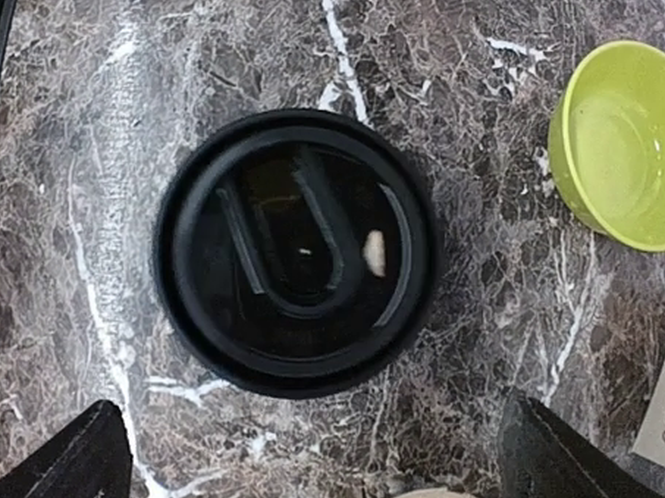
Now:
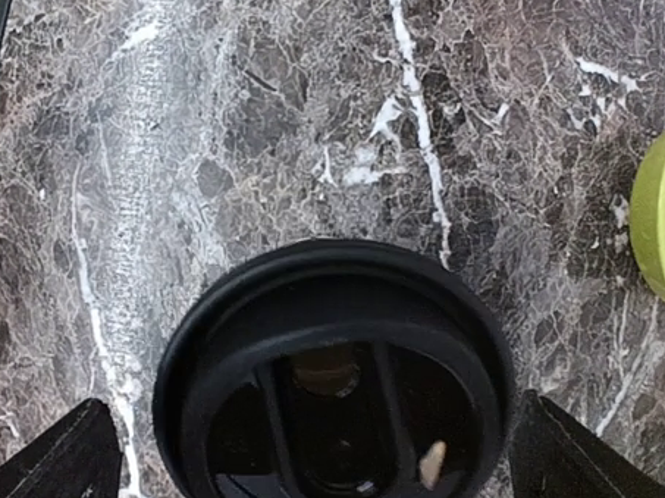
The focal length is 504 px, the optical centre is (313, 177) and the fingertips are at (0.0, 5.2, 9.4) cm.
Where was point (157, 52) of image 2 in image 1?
[136, 63]
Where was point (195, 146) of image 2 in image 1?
[172, 135]
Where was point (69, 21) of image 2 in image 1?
[61, 44]
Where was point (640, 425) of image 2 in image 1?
[601, 356]
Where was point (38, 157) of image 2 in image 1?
[38, 158]
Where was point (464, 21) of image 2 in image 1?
[387, 17]
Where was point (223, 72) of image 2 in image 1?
[192, 75]
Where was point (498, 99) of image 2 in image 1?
[421, 76]
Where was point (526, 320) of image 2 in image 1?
[471, 261]
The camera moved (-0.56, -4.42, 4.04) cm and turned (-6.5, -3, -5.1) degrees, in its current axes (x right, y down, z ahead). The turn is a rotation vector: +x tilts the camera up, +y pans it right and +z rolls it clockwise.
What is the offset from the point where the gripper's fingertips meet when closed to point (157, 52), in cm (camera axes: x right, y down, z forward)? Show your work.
Same point in image 1: (136, 63)
Lens distortion: small
Without the rotation = (136, 63) rotated by (6.5, 3, 5.1) degrees = (173, -11)
Disparity in y = -11 - 52 = -63 px
Pixels from centre = -11 - 177 = -188 px
Depth = (focal length * move down - pixels from centre * move ahead) / disparity = (504 * (-4.42) - (-188) * 4.04) / (-63) = (-2227.68 - (-759.52)) / (-63) = -1468.16 / (-63) = 23.3 cm
Right of the camera: about -7.6 cm
Down from the camera: about -6.1 cm
From the fingertips = (right, down, depth) - fingertips = (-7.6, -6.1, 23.3) - (0.0, 5.2, 9.4) = (-7.6, -11.3, 13.9) cm
Would closing now pinch that exact spot? no
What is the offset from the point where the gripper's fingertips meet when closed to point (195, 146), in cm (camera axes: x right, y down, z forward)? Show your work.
Same point in image 1: (172, 135)
Lens distortion: small
Without the rotation = (172, 135) rotated by (6.5, 3, 5.1) degrees = (205, 66)
Disparity in y = 66 - 146 = -80 px
Pixels from centre = 66 - 177 = -111 px
Depth = (focal length * move down - pixels from centre * move ahead) / disparity = (504 * (-4.42) - (-111) * 4.04) / (-80) = (-2227.68 - (-448.44)) / (-80) = -1779.24 / (-80) = 22.2 cm
Right of the camera = (x - centre x) * depth / focal length = (195 - 313) * 22.2 / 504 = -5.2 cm
Down from the camera = (y - centre y) * depth / focal length = (146 - 177) * 22.2 / 504 = -1.4 cm
From the fingertips = (right, down, depth) - fingertips = (-5.2, -1.4, 22.2) - (0.0, 5.2, 9.4) = (-5.2, -6.6, 12.8) cm
Would closing now pinch that exact spot? no
